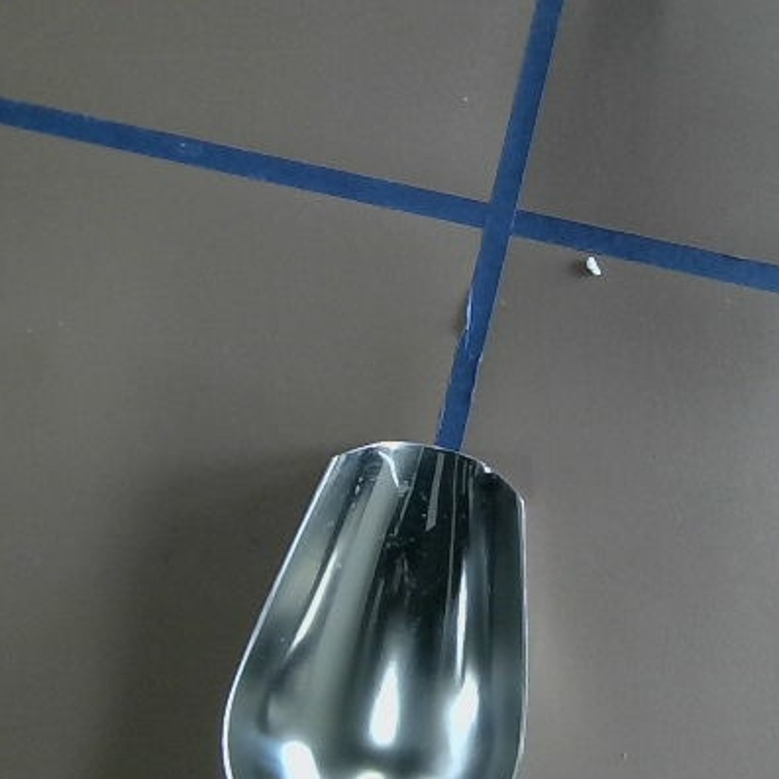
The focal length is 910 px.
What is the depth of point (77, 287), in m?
0.344
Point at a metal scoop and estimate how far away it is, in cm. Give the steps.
Location: (375, 677)
Endpoints: (257, 623), (522, 712)
Apparent span = sqrt((522 - 257)**2 + (712 - 623)**2) = 280 px
True span ~ 9.5 cm
Depth = focal length * true span / apparent span = 910 * 9.5 / 280 = 30.9 cm
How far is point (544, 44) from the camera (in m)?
0.346
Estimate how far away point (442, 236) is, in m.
0.344
